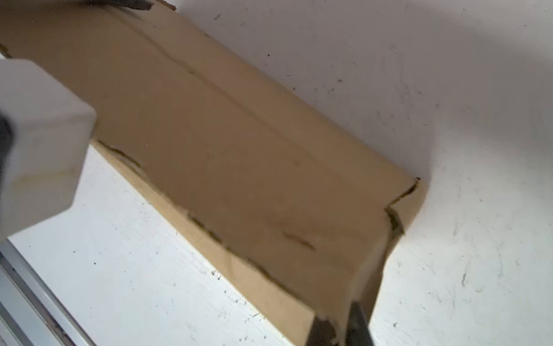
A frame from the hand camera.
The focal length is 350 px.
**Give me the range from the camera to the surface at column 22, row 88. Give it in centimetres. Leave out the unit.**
8.6

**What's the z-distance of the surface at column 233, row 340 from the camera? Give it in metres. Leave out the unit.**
0.315

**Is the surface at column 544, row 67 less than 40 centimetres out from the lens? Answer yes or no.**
yes

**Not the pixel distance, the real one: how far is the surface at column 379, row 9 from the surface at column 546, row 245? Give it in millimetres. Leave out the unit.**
208

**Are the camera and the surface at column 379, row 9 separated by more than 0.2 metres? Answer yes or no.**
yes

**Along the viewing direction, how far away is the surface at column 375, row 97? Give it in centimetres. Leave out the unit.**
27.4

